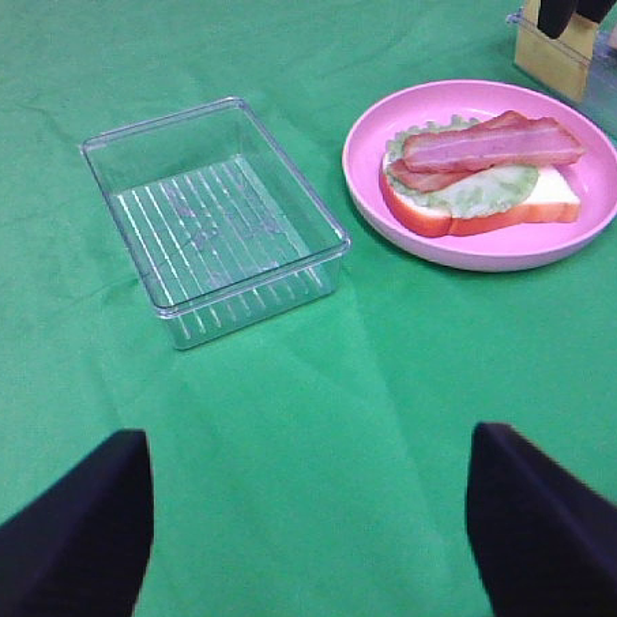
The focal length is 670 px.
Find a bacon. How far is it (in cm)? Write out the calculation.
Pixel: (510, 136)
Edge pixels: (404, 148), (571, 135)
Size in pixels = sqrt((571 - 404)^2 + (148 - 135)^2) = 168 px
Physical size: about 13.0 cm
Depth = focal length * physical size / size in pixels = 670 * 13.0 / 168 = 51.8 cm
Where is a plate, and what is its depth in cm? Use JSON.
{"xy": [598, 177], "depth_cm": 51.8}
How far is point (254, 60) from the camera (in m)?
0.670
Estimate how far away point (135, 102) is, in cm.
62.4
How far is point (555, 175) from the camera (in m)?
0.510
